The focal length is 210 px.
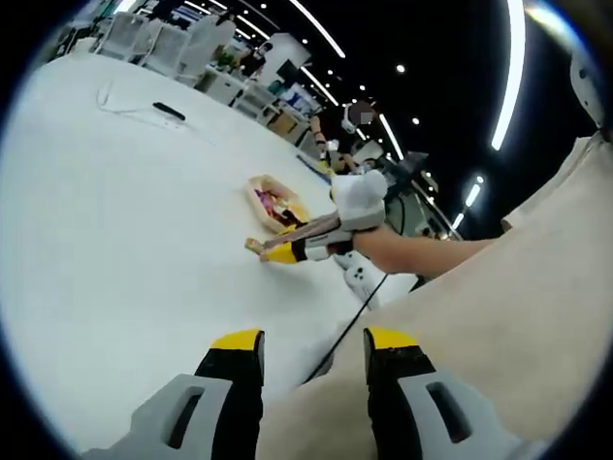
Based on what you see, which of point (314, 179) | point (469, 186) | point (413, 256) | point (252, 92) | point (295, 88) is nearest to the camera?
point (413, 256)

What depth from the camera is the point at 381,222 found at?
10.75 inches

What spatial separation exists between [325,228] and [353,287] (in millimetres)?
268

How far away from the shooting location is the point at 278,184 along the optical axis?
55.0cm

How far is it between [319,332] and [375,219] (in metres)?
0.20

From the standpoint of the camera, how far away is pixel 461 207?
4.08m

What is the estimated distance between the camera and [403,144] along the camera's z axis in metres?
4.70

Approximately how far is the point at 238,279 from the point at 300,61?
20.258 feet

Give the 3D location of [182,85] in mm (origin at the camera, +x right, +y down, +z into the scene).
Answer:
(-584, -678, 657)

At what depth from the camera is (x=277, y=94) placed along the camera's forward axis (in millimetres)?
3177

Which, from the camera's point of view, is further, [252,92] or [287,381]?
[252,92]

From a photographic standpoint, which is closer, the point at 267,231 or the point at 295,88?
the point at 267,231

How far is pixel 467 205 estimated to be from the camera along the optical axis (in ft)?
11.56

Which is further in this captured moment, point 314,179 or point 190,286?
point 314,179

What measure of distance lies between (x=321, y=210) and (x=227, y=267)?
541mm

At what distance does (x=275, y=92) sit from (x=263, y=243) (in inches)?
147.82

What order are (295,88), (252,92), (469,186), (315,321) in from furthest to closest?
(295,88)
(469,186)
(252,92)
(315,321)

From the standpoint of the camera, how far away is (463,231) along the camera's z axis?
13.892 ft

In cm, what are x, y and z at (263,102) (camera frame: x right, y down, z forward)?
(-65.1, -190.6, 260.8)

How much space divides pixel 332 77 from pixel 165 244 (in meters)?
6.11

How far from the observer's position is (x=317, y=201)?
82.6 centimetres

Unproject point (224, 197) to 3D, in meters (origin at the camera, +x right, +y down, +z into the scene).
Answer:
(-0.162, -0.065, 0.382)

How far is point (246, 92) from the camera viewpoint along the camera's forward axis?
2.33 meters
